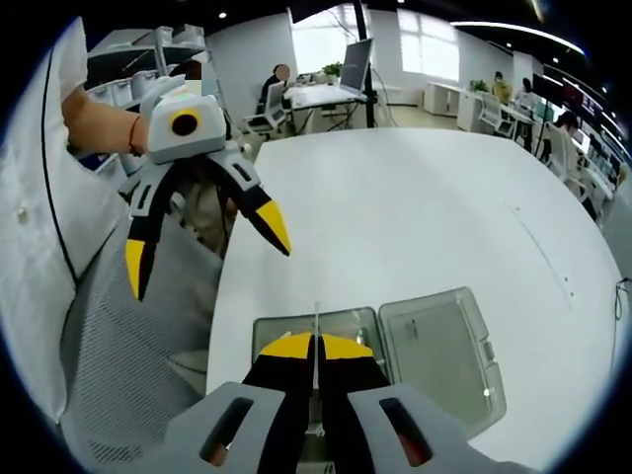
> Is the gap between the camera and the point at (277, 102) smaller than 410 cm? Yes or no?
Yes.
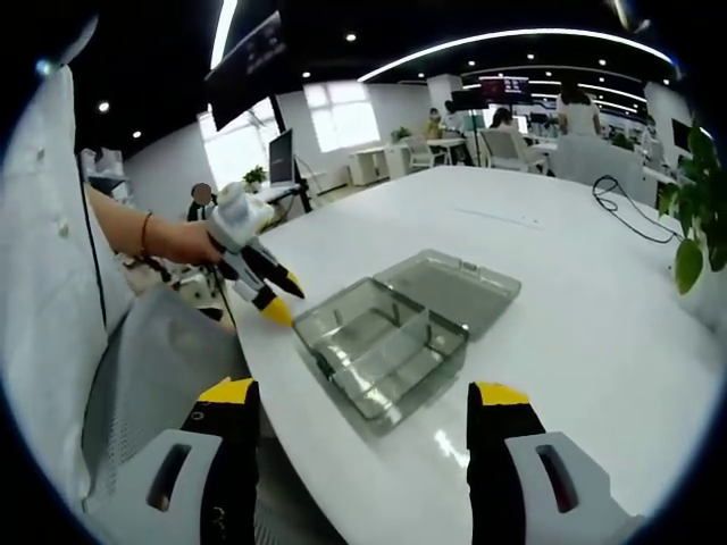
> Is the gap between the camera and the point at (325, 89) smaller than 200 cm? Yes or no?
No.
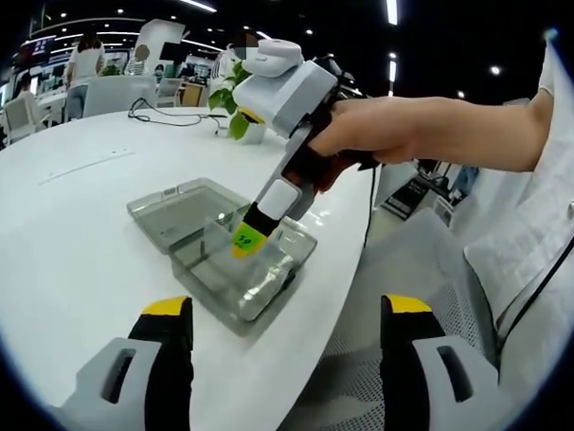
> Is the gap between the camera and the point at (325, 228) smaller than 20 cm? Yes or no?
No.
